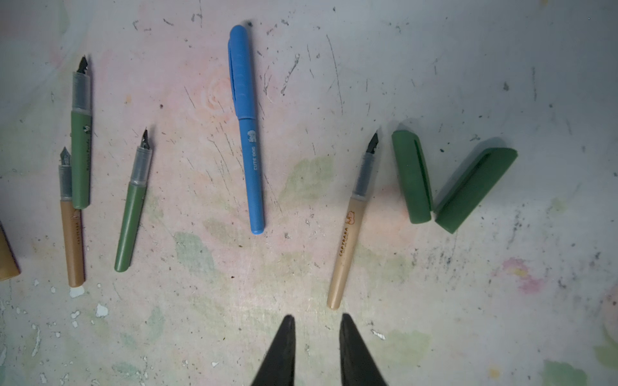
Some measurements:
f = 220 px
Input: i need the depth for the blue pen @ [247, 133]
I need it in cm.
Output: roughly 15.8 centimetres
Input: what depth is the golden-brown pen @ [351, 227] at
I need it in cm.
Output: roughly 15.2 centimetres
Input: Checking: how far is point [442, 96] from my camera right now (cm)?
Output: roughly 14.1 centimetres
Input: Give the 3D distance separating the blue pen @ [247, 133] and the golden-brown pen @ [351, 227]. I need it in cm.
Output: roughly 9.8 centimetres
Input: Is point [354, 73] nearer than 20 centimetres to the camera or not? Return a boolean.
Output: true
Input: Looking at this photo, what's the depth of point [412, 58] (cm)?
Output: roughly 14.3 centimetres
